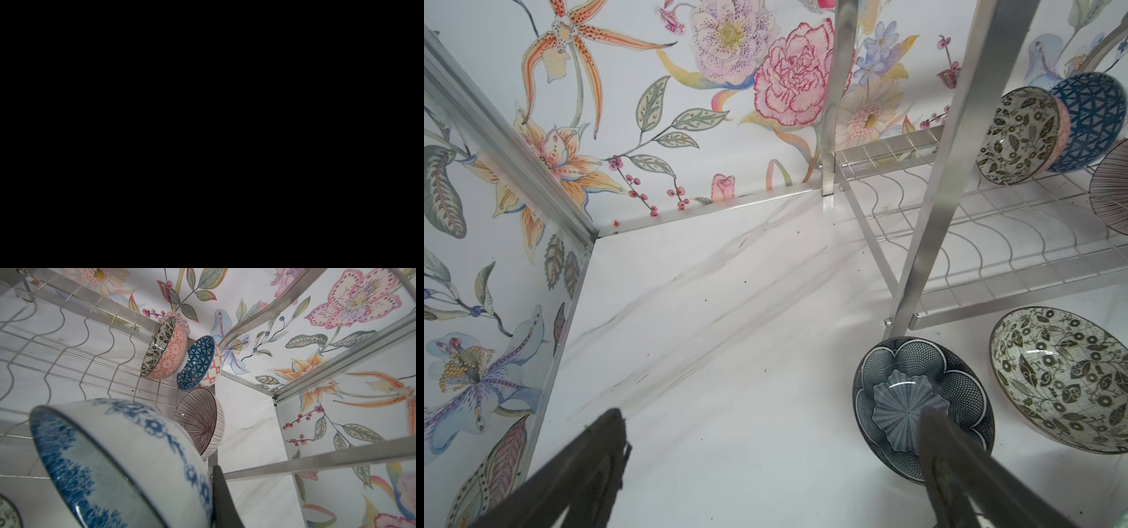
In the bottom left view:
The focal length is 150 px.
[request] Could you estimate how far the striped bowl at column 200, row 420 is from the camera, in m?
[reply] about 0.270 m
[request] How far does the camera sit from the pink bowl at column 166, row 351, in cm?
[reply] about 22.3 cm
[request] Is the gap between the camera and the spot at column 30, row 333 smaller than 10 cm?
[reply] nope
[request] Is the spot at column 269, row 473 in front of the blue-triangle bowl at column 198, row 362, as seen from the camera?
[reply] yep
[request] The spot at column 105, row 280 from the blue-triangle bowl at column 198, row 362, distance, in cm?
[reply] about 25.5 cm
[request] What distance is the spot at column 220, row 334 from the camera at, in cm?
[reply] about 41.6 cm
